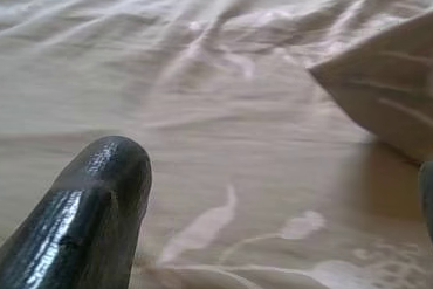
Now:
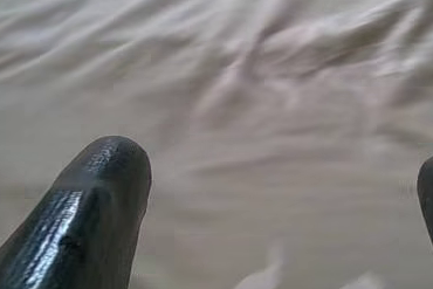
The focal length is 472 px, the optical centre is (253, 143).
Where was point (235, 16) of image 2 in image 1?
[198, 2]
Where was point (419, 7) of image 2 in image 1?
[362, 0]
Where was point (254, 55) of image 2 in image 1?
[215, 33]
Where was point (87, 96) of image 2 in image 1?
[57, 62]
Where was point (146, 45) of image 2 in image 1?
[115, 21]
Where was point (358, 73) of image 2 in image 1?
[308, 51]
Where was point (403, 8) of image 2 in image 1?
[348, 0]
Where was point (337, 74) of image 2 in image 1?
[289, 52]
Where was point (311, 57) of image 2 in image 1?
[267, 37]
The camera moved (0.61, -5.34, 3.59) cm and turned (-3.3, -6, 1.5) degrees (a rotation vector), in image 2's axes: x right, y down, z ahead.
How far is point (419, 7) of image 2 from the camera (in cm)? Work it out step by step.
Match in image 1: (362, 0)
Lens distortion: small
With the camera's turn undone = (362, 0) rotated by (3.3, 6, -1.5) degrees = (414, -39)
Parallax in y = -39 − 7 = -46 px
Pixels from centre = -39 − 143 = -182 px
Depth = (focal length × move down − pixels from centre × move ahead) ÷ parallax = (472 × (-5.34) − (-182) × 3.59) ÷ (-46) = (-2520.48 − (-653.38)) ÷ (-46) = -1867.1 ÷ (-46) = 40.6 cm
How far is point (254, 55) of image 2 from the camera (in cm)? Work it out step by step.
Match in image 1: (215, 33)
Lens distortion: small
With the camera's turn undone = (215, 33) rotated by (3.3, 6, -1.5) degrees = (261, 5)
Parallax in y = 5 − 55 = -50 px
Pixels from centre = 5 − 143 = -138 px
Depth = (focal length × move down − pixels from centre × move ahead) ÷ parallax = (472 × (-5.34) − (-138) × 3.59) ÷ (-50) = (-2520.48 − (-495.42)) ÷ (-50) = -2025.06 ÷ (-50) = 40.5 cm
